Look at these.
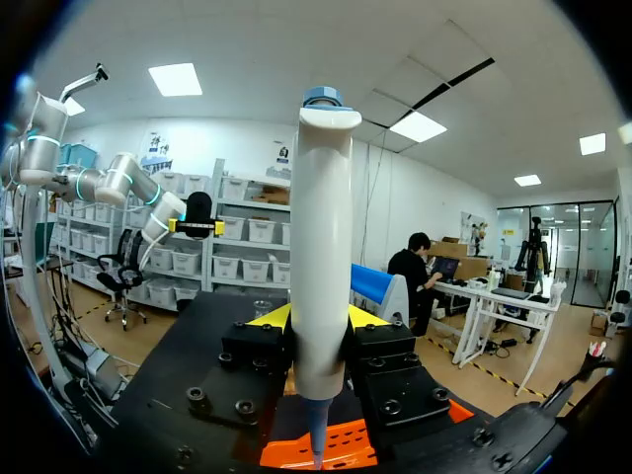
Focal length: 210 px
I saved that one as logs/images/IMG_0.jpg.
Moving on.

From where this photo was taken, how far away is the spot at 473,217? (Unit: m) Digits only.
3.85
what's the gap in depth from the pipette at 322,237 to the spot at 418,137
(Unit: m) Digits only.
2.46
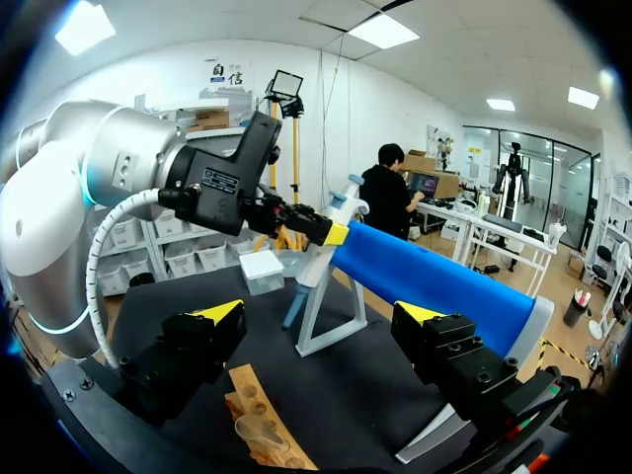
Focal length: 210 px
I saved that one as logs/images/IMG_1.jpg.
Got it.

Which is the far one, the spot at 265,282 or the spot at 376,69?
spot at 376,69
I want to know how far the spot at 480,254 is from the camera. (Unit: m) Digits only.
2.29
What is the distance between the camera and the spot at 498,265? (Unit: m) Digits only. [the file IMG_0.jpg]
2.88
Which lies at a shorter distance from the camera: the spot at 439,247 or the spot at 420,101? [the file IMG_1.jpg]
spot at 439,247
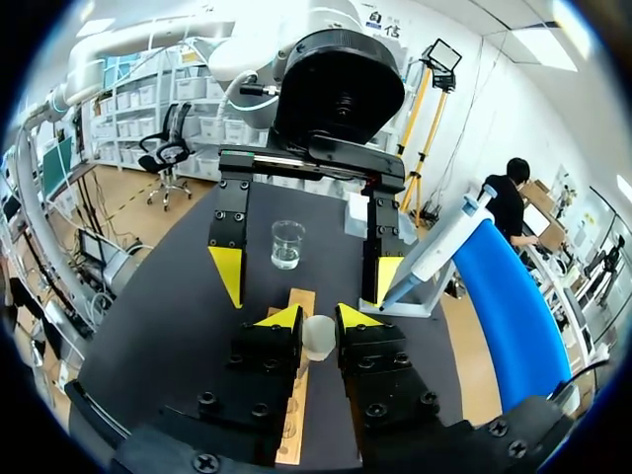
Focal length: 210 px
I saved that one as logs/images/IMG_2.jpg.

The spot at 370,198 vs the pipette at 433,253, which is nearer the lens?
spot at 370,198
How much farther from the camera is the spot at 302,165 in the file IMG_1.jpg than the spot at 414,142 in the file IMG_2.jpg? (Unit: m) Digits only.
0.45
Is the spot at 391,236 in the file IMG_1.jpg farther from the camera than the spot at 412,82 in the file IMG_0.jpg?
no
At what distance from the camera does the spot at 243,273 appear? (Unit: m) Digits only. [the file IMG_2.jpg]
0.11
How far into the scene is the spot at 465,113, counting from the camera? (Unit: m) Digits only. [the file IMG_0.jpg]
1.68
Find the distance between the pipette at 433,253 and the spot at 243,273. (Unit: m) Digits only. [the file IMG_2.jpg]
0.21
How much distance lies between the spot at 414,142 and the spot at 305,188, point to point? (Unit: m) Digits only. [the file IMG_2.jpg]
1.29
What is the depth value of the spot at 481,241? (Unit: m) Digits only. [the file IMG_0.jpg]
3.94
